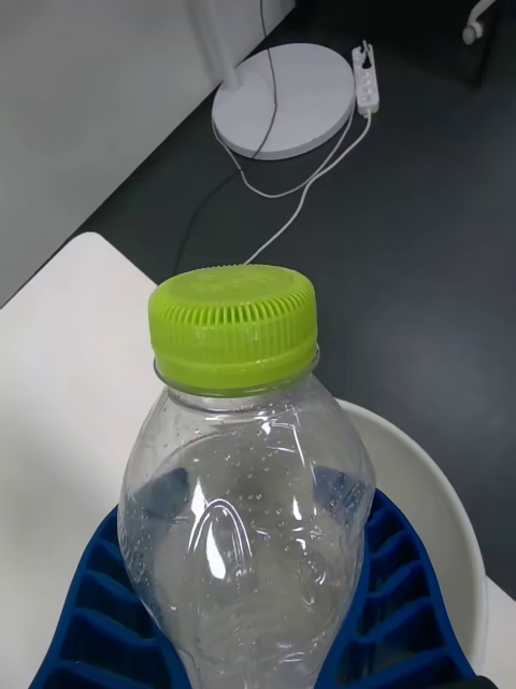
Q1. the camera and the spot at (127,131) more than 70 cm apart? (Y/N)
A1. Y.

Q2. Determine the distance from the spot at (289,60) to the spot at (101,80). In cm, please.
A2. The distance is about 75.7 cm.

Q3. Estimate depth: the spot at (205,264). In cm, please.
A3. I'd estimate 146.5 cm.

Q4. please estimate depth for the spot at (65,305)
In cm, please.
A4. About 64.0 cm from the camera.

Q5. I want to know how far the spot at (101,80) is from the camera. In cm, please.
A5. It's about 140.2 cm away.

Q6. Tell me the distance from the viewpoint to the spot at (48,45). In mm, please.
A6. Somewhere near 1234 mm.

